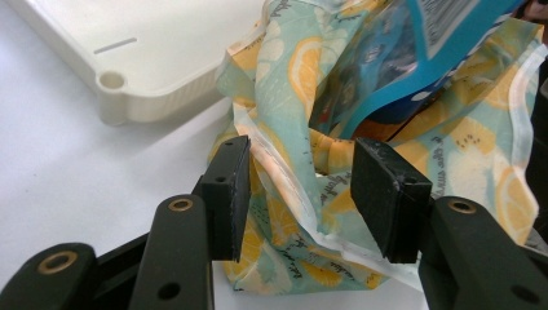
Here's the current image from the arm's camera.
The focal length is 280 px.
which one is more distant pixel (296, 16) or the lemon-print cloth at (294, 213)
=> pixel (296, 16)
I want to know how far pixel (440, 198) is from the camera. Measure in centimetres.
=> ~7.2 cm
What's the distance between the lemon-print cloth at (294, 213) and pixel (182, 212) in centimetres?
=> ~4.6 cm
Could you estimate how much farther pixel (494, 115) is from the camera than pixel (182, 212) in centimetres?
=> ~6.4 cm
More than 30 cm between the camera and pixel (261, 225)?
=> no
How much distance separates the camera from pixel (32, 186) in centimetres?
=> ~15.4 cm
